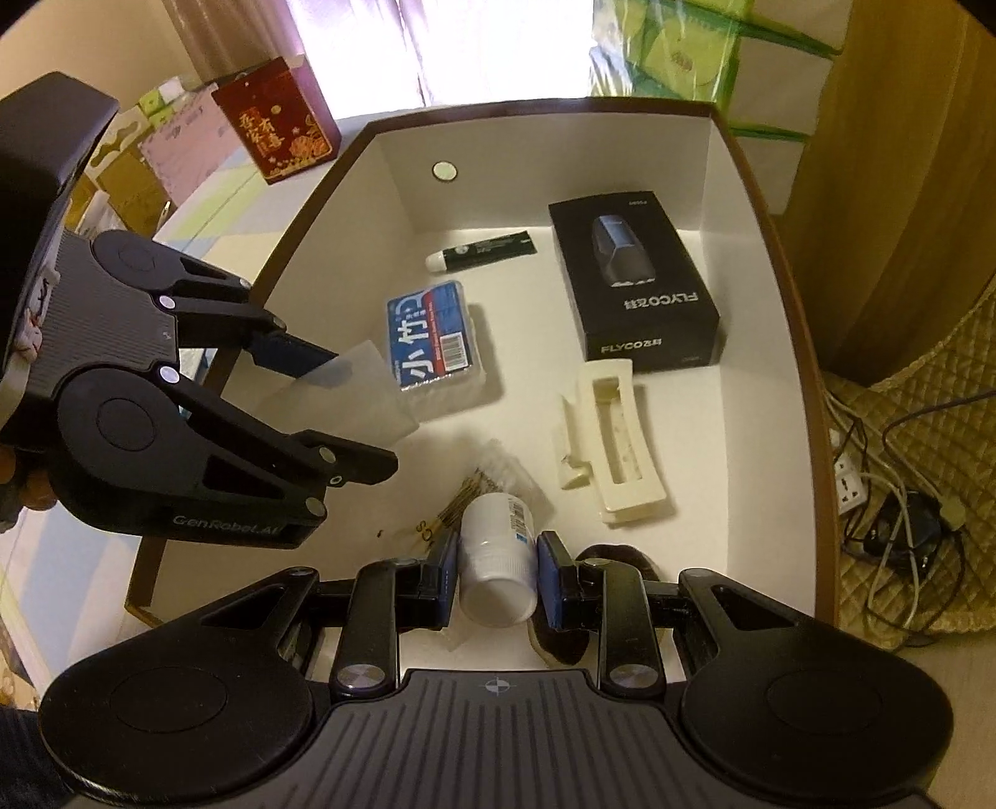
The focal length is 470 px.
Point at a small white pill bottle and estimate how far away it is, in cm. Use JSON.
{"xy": [498, 560], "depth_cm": 12.3}
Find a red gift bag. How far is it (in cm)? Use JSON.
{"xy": [273, 125], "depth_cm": 42.3}
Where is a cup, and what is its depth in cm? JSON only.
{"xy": [361, 386], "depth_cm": 18.9}
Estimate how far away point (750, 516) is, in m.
0.18
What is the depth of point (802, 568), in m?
0.12
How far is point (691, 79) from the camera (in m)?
0.25
